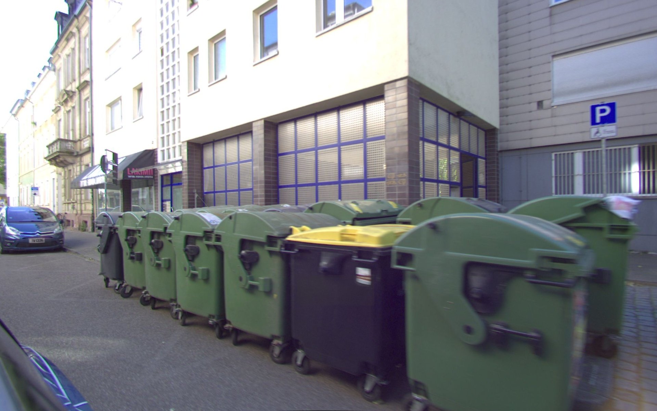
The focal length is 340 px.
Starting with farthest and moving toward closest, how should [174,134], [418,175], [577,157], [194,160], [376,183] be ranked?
[174,134] > [194,160] > [577,157] > [376,183] > [418,175]

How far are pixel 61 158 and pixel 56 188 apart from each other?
665 centimetres

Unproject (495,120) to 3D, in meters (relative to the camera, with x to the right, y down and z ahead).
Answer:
(5.25, -2.48, 10.42)

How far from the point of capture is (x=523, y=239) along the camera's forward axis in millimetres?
1792

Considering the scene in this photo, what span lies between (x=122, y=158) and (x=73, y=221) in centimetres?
899

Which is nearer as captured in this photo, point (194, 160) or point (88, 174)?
point (194, 160)

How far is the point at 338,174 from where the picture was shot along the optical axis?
806 centimetres

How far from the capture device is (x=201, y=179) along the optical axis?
12451 mm

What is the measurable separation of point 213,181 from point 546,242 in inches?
454

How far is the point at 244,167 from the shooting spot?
10775mm

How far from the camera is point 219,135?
11272 mm

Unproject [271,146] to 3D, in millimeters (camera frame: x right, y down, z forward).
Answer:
(-1438, -1544, 9428)

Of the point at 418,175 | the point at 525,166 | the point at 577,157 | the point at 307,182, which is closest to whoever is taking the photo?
the point at 418,175

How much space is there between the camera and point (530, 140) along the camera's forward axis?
10249mm

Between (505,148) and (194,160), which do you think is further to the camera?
(194,160)

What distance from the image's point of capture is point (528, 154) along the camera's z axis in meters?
10.4

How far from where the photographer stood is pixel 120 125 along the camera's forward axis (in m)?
17.0

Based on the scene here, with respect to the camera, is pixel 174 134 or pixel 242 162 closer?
pixel 242 162

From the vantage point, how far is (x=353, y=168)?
791 cm

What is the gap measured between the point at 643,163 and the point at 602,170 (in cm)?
83

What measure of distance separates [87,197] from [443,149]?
21366mm

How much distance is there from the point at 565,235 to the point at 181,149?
42.0 feet

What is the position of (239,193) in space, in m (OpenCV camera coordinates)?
(-2.71, -0.34, 10.98)
